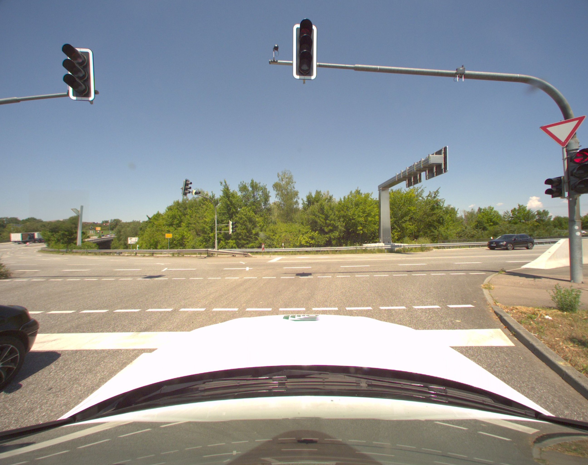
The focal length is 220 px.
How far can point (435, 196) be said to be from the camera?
31831mm

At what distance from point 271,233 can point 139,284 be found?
832 inches

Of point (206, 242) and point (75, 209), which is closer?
point (206, 242)

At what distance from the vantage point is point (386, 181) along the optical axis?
82.2 ft

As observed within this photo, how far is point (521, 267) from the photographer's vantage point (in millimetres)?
8601

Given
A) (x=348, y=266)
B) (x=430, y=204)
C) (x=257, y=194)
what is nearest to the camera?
(x=348, y=266)

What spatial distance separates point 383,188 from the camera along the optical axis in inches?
1045

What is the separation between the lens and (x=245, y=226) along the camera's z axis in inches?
1157

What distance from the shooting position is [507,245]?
2256 cm

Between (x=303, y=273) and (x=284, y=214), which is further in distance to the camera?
(x=284, y=214)

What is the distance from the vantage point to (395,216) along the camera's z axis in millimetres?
32085

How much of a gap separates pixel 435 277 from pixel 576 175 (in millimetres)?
4305

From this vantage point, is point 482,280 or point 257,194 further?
point 257,194

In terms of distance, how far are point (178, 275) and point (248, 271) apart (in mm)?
2930

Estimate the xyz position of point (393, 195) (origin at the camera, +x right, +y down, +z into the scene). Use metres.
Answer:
(14.21, -5.30, 32.81)

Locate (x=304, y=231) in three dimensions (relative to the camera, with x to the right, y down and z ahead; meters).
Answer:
(0.86, 0.10, 28.32)

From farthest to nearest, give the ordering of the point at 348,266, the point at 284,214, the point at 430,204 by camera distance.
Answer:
the point at 284,214
the point at 430,204
the point at 348,266

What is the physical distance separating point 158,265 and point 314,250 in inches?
670

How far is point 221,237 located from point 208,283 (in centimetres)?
2399

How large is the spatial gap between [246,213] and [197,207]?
17.6 metres

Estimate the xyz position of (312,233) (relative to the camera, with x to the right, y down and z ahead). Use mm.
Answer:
(1809, 238, 26915)

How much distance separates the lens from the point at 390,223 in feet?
87.2

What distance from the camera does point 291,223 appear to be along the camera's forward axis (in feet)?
106
